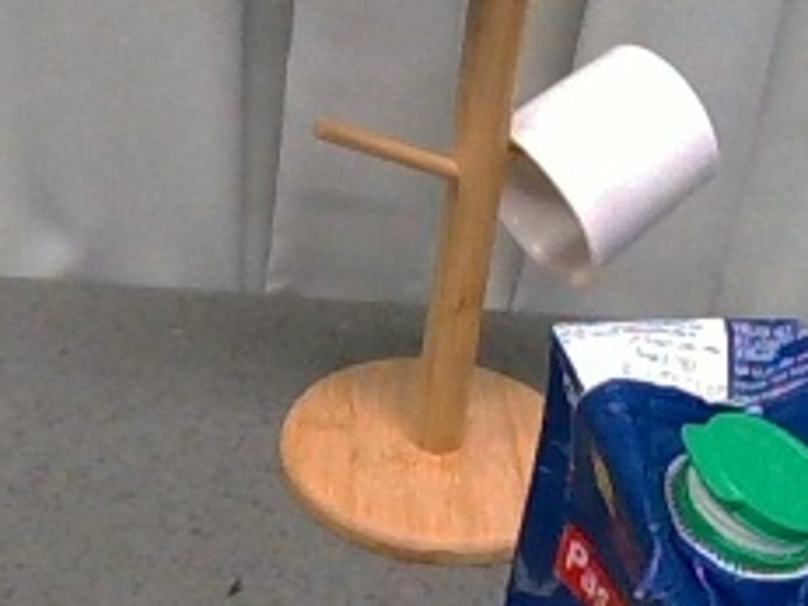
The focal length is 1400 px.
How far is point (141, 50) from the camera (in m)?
0.644
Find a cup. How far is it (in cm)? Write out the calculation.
Pixel: (617, 141)
Edge pixels: (546, 92), (651, 223)
Size in pixels = sqrt((651 - 546)^2 + (223 - 92)^2) = 168 px
Real size: about 6.2 cm
Distance = focal length * real size / size in pixels = 1400 * 6.2 / 168 = 51.7 cm
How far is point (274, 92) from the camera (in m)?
0.659
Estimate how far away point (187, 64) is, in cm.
64.6
